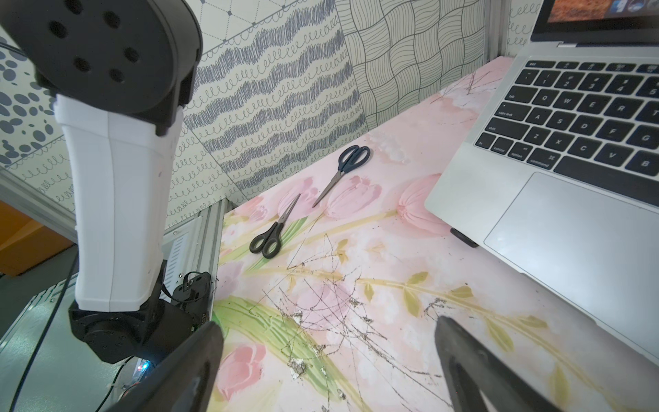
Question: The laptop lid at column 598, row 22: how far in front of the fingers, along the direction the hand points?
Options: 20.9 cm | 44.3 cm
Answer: 20.9 cm

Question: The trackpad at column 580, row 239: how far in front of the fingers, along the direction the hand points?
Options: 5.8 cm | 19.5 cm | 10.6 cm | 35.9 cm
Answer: 10.6 cm

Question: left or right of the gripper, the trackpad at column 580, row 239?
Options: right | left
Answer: right

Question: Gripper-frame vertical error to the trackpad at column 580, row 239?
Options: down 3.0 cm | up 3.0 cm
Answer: down 3.0 cm

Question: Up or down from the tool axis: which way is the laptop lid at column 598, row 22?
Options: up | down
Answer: up

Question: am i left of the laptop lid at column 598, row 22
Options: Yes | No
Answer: Yes

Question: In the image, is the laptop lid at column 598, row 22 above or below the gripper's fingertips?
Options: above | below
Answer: above

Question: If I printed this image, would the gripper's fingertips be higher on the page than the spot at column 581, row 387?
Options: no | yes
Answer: yes

